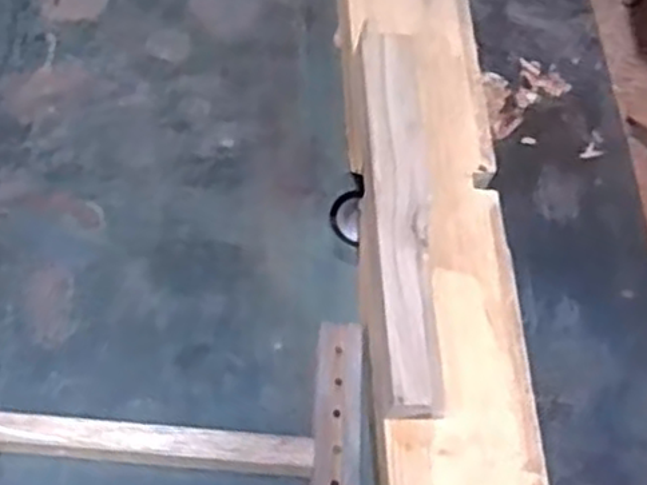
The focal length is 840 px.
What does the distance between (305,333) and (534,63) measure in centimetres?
34.8

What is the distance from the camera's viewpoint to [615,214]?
710 mm

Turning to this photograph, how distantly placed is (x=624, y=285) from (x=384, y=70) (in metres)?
0.250

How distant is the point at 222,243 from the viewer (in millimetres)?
651

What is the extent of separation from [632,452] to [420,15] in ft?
1.274

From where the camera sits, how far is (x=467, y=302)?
598 millimetres

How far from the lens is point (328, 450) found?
0.548 metres

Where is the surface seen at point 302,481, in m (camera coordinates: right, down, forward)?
(-0.014, 0.158, 0.547)

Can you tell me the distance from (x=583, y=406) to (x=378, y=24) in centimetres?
33.4

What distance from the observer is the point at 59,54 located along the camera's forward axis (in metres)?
0.723

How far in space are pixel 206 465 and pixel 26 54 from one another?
15.74 inches

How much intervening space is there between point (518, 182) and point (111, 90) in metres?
0.349

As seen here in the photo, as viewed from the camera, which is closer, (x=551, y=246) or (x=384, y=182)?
(x=384, y=182)

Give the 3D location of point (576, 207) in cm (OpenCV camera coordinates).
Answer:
(20.6, -2.7, 71.1)

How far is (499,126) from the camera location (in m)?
0.741

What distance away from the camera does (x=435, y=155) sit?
65.3cm

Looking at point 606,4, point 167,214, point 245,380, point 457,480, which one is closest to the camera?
point 457,480

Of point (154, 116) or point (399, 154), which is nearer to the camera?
point (399, 154)

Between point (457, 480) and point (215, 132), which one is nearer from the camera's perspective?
point (457, 480)

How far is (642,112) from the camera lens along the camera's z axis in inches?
74.65

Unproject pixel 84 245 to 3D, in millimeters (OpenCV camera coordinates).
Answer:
(-182, 2, 631)

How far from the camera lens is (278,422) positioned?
58.0cm

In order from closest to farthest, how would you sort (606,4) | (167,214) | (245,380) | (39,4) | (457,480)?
(457,480) → (245,380) → (167,214) → (39,4) → (606,4)
